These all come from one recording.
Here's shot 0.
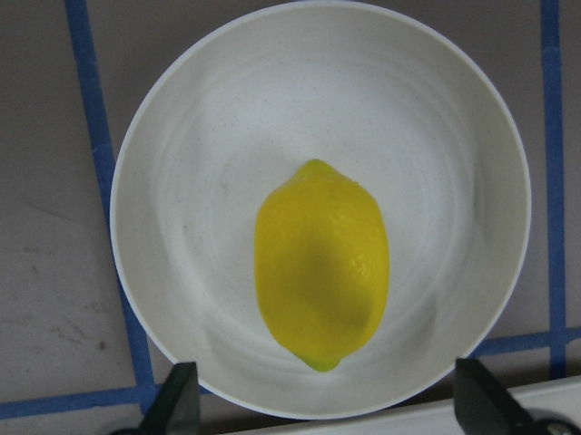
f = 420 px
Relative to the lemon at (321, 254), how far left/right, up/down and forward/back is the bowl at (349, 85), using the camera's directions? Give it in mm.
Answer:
Right: 17 millimeters, up: 79 millimeters, forward: 43 millimeters.
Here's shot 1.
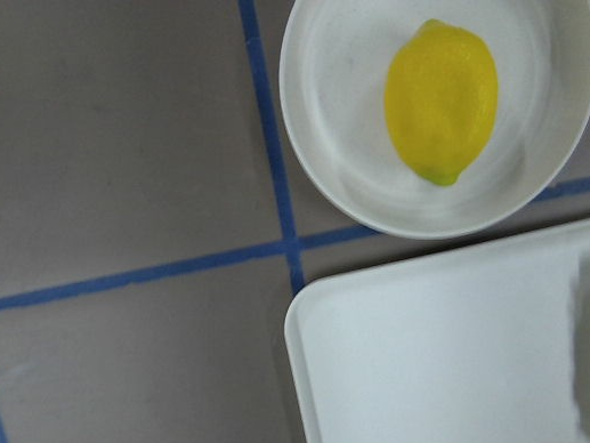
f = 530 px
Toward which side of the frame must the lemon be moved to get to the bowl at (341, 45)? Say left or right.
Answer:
Left.
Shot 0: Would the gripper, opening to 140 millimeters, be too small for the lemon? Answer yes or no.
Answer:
No.
